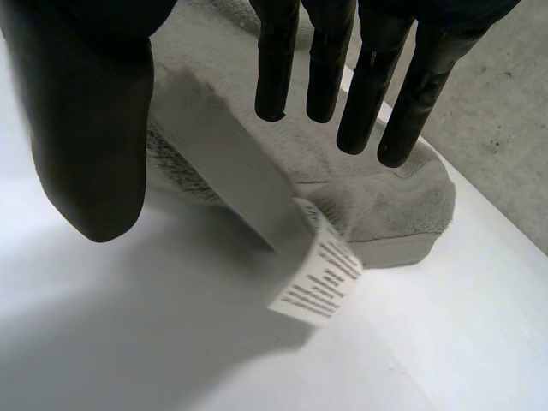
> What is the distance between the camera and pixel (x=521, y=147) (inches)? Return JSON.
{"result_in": 22.5}
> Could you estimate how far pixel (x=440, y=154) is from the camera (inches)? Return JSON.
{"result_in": 25.6}
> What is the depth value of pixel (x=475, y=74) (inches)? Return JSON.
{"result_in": 23.5}
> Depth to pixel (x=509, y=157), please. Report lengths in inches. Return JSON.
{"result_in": 23.1}
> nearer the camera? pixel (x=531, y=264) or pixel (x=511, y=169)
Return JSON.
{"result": "pixel (x=531, y=264)"}
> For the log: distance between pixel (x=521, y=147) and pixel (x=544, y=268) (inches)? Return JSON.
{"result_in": 8.2}
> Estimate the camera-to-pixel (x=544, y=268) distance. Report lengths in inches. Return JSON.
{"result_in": 19.4}
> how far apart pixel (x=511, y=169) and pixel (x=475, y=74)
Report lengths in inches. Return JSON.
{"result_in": 7.1}
